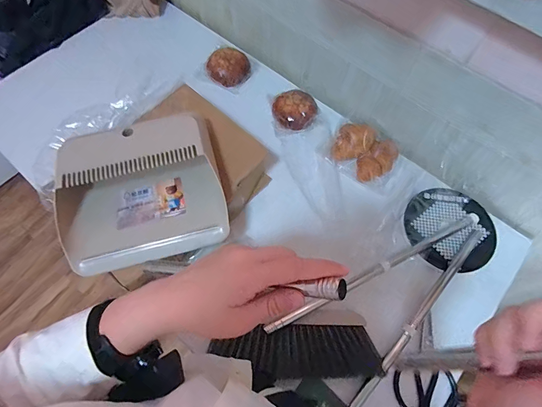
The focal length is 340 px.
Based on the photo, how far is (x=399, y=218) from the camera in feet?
2.192

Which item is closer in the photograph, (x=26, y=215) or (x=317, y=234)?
(x=317, y=234)

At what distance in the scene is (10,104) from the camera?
84.2 cm

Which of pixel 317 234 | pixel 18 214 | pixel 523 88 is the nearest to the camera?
pixel 523 88

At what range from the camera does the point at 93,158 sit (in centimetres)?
59.6

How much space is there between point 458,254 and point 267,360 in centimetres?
40.9

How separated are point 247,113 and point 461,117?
449 millimetres

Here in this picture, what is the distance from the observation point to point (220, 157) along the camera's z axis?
641 millimetres

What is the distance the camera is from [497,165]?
25.40 inches

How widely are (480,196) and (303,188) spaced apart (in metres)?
0.370

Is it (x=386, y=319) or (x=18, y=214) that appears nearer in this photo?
(x=386, y=319)

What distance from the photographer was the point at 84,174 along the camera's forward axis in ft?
1.770

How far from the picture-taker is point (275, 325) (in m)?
0.575

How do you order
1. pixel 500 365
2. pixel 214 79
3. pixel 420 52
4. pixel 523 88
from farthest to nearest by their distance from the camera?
1. pixel 214 79
2. pixel 420 52
3. pixel 523 88
4. pixel 500 365

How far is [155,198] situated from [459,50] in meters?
0.564

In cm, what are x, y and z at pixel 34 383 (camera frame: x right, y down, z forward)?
(-19.5, 14.8, 28.1)

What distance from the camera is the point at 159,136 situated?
600mm

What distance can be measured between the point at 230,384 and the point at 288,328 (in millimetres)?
297

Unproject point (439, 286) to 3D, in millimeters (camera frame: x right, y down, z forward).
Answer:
(309, 152, 634)

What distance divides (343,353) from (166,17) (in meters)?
0.967

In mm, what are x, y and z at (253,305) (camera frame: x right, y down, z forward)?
(-14, 81, 271)

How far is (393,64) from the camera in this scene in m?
0.650

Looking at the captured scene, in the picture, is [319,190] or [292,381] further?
[319,190]
